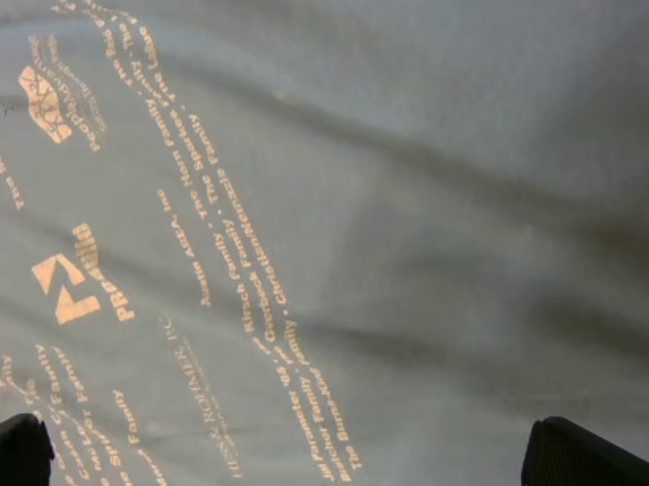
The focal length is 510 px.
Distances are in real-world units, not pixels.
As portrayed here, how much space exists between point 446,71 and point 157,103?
0.388ft

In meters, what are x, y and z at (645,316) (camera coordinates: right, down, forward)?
(0.093, 0.022, 0.155)

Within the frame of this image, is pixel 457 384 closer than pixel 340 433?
Yes

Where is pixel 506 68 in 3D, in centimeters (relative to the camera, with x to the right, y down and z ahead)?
(5.3, -5.1, 15.4)

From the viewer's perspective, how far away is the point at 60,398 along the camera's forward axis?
0.301 metres

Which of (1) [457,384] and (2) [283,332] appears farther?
(2) [283,332]

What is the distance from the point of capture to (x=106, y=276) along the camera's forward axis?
252mm

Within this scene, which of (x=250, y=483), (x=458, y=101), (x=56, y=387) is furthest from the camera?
(x=56, y=387)

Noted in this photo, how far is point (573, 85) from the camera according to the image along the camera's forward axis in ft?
0.486

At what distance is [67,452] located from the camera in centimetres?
31.5

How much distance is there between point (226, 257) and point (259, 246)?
0.018m

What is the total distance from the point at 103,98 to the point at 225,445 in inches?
6.84

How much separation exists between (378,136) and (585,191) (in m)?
0.065

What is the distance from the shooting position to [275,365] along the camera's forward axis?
0.220m

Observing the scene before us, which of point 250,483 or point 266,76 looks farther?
point 250,483

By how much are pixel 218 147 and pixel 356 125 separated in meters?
0.059

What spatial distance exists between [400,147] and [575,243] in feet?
0.200

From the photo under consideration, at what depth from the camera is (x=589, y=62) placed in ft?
0.476

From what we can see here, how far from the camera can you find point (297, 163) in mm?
191

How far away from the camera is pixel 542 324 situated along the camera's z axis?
0.552ft

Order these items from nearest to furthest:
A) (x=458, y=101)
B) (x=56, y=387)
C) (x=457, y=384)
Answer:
(x=458, y=101), (x=457, y=384), (x=56, y=387)

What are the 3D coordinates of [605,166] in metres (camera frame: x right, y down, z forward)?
(0.079, -0.022, 0.150)

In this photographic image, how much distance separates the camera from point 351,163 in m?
0.182
